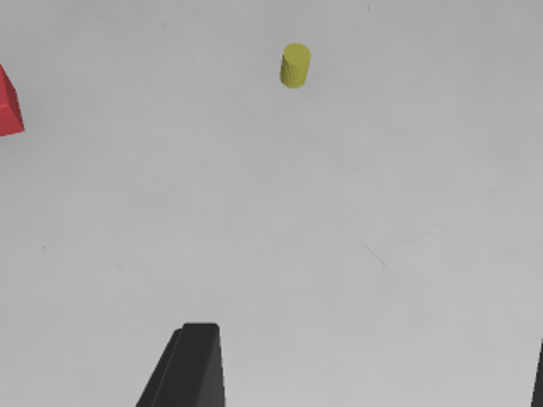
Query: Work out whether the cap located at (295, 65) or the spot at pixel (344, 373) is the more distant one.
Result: cap located at (295, 65)
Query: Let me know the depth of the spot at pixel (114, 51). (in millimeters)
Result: 344
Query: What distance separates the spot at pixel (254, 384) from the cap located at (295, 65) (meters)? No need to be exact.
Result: 0.17
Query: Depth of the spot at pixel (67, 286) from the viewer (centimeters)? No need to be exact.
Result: 29
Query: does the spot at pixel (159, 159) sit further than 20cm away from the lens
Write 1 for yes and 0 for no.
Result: 1
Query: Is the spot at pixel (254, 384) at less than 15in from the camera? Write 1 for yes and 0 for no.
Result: 1
